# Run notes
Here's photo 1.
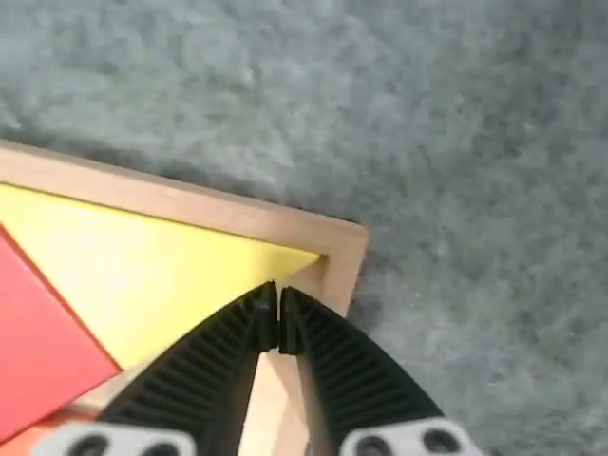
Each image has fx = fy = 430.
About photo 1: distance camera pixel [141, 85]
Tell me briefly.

Estimated at 4.7in.

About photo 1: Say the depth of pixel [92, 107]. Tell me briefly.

It's about 4.7in away.

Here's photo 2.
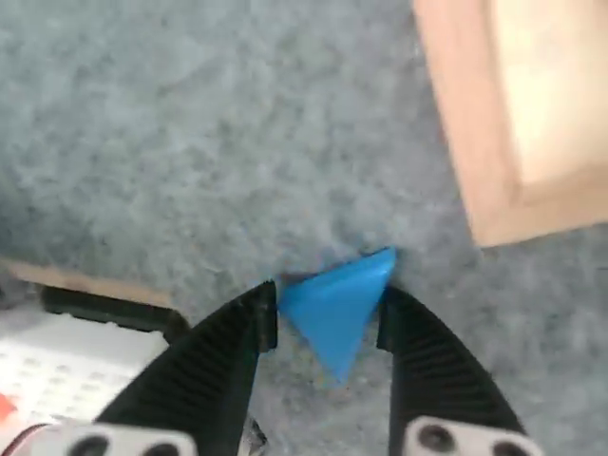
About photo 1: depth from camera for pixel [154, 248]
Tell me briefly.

Depth: 4.9in.

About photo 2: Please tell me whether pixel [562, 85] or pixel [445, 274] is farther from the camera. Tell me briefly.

Pixel [445, 274] is further.

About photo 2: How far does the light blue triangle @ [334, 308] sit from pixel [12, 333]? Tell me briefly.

Straight line: 3.9in.

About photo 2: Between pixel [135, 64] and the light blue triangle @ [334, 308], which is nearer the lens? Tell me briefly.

Going with pixel [135, 64].

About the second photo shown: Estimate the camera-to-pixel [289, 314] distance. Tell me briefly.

The depth is 4.8in.

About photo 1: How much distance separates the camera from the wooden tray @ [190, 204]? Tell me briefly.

Looks like 4.7in.

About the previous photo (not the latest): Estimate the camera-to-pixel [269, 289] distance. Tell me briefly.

4.7in.

